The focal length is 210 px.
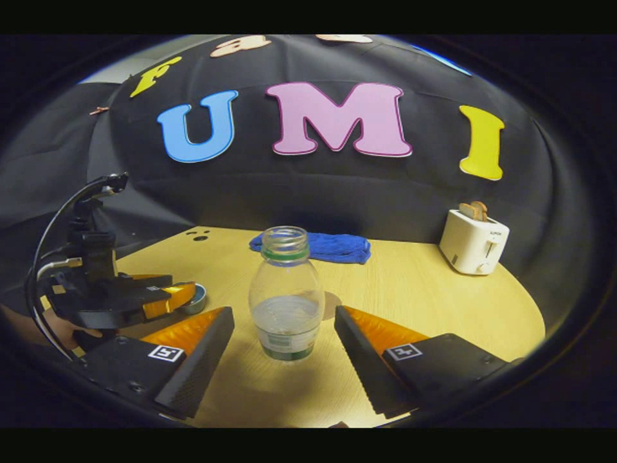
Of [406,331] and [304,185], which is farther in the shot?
[304,185]

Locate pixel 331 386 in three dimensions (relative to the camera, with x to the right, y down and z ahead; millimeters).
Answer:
(36, 211, 180)

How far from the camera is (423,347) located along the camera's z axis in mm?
77

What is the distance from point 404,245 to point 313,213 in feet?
1.029

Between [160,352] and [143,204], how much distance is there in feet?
2.802

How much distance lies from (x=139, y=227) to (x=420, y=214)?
103.9cm

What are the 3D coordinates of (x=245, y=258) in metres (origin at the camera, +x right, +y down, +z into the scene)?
(-0.168, 0.082, 0.528)

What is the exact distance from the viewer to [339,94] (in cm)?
41.6

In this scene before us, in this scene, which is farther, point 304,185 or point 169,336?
point 304,185

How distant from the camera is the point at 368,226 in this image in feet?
2.026

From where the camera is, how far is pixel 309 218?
0.640 meters

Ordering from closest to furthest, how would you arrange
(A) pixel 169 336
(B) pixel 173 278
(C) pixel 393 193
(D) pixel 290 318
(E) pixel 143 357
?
(E) pixel 143 357 → (A) pixel 169 336 → (D) pixel 290 318 → (B) pixel 173 278 → (C) pixel 393 193

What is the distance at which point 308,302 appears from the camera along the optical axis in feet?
0.511

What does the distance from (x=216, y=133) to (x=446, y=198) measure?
714 mm

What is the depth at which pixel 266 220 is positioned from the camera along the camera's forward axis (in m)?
0.679

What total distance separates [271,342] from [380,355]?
0.405 ft

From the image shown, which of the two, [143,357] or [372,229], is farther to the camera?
[372,229]

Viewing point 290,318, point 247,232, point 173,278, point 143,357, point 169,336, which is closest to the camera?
point 143,357

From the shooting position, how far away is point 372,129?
454mm

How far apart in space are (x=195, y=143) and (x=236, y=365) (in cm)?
67.7

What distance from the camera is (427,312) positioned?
30.5 centimetres

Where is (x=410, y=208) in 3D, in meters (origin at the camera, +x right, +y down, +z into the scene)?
(0.304, -0.079, 0.550)

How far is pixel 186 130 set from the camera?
50.0 cm
